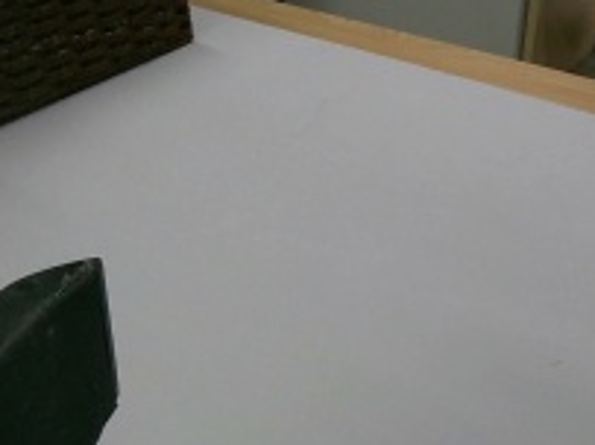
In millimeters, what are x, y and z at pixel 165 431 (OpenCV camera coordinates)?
(-52, 84, 258)

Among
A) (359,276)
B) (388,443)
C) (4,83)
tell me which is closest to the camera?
(388,443)

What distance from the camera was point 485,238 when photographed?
0.34 m

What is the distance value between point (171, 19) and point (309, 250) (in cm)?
30.6

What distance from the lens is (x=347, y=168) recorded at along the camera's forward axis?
1.313ft

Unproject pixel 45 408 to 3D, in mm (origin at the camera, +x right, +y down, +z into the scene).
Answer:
(-28, 21, 75)

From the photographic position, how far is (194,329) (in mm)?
302

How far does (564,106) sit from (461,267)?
0.630 feet

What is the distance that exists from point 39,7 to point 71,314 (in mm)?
450

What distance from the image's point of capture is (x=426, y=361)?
273mm

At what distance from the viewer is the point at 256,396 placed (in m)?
0.27

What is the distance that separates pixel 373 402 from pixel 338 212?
134 mm

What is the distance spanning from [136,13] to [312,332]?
348mm

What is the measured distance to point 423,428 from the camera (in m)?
0.25

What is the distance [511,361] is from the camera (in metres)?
0.27

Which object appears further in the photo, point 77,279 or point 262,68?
point 262,68

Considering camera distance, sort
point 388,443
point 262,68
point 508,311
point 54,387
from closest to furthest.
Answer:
point 54,387 → point 388,443 → point 508,311 → point 262,68

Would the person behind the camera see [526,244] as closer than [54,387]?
No

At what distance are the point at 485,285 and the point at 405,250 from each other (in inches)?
1.85

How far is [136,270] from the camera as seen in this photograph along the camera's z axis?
33.9cm

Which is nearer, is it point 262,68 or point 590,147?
point 590,147

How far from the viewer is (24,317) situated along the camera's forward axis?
0.07 metres

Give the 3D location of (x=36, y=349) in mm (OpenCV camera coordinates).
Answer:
(-29, 14, 73)
